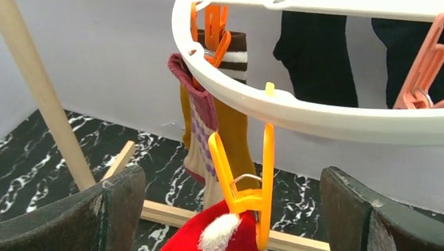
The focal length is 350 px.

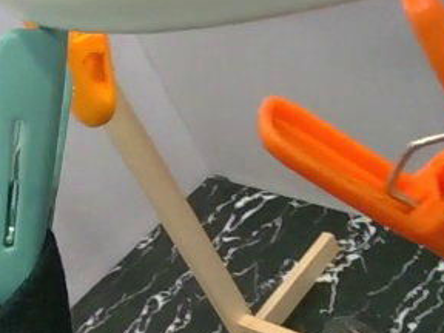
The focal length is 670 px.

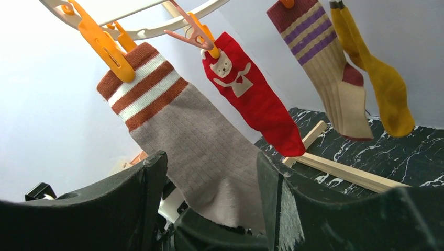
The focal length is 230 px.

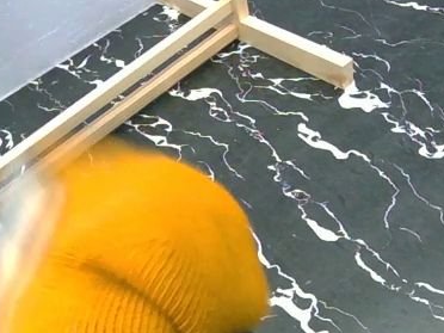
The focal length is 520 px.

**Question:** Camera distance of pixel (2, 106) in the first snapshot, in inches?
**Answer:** 28.5 inches

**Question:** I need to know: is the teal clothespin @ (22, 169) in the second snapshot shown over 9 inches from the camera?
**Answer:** no

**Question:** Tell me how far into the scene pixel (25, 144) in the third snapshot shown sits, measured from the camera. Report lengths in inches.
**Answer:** 29.4 inches

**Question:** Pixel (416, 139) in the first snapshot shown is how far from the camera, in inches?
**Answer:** 5.0 inches

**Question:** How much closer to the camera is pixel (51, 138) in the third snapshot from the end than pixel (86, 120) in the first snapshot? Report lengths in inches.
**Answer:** 24.8 inches

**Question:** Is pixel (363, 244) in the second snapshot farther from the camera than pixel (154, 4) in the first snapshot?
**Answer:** yes

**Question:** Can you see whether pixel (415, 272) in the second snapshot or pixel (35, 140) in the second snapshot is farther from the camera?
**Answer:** pixel (415, 272) in the second snapshot

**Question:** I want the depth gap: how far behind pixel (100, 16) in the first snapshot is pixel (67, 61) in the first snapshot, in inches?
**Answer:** 4.0 inches

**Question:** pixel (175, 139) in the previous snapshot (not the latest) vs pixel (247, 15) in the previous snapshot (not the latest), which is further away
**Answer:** pixel (247, 15) in the previous snapshot (not the latest)

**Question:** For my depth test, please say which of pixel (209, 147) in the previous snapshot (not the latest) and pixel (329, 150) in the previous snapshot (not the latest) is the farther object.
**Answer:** pixel (329, 150) in the previous snapshot (not the latest)

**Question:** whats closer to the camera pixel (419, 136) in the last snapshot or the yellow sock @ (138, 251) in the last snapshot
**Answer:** the yellow sock @ (138, 251) in the last snapshot

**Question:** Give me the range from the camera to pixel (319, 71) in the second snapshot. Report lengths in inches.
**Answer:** 24.8 inches

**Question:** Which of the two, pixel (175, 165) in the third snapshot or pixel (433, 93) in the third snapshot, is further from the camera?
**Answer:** pixel (433, 93) in the third snapshot

